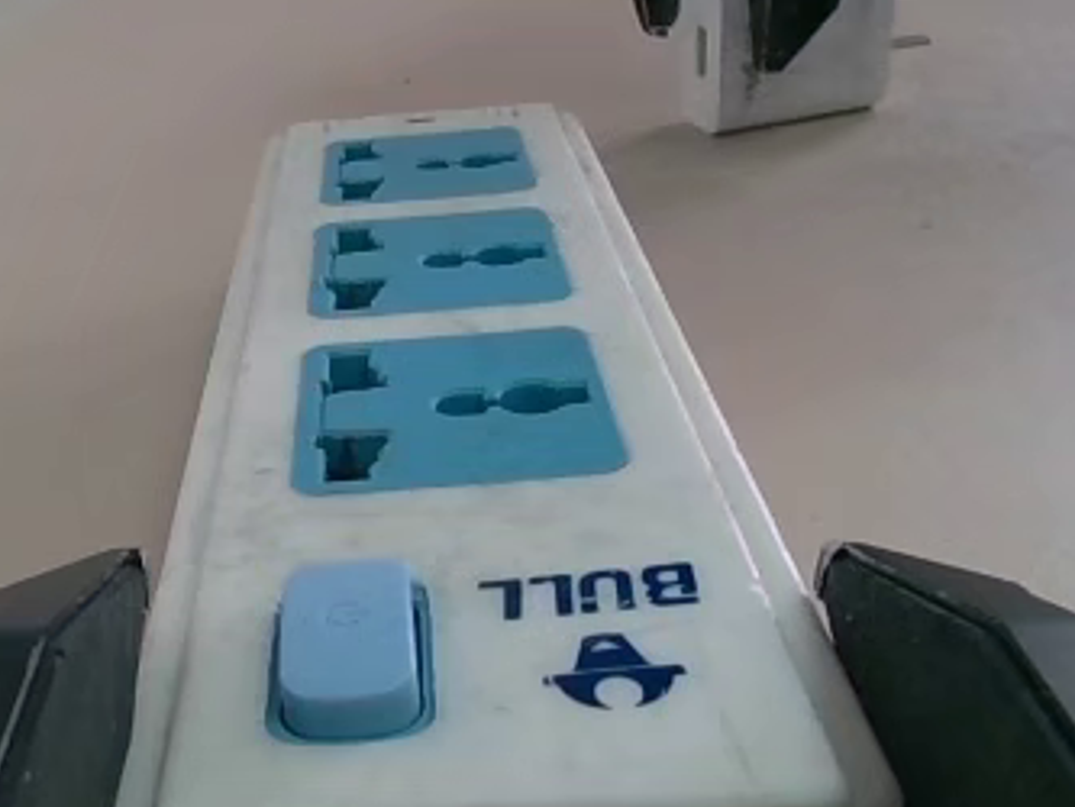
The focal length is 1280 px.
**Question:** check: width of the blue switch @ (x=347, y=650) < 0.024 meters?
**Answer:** yes

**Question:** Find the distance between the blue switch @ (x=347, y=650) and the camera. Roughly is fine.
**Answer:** 10 centimeters

